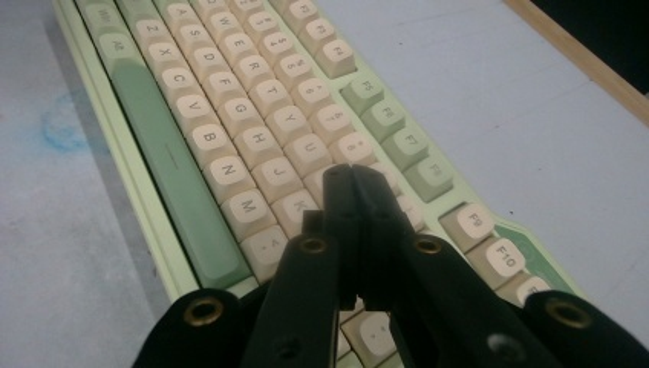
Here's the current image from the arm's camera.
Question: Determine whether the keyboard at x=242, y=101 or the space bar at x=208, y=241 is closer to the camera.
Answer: The space bar.

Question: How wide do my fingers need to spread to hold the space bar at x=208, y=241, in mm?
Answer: Just about 17 millimetres.

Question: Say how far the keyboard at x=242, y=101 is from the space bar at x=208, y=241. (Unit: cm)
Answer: It's about 7.0 centimetres.

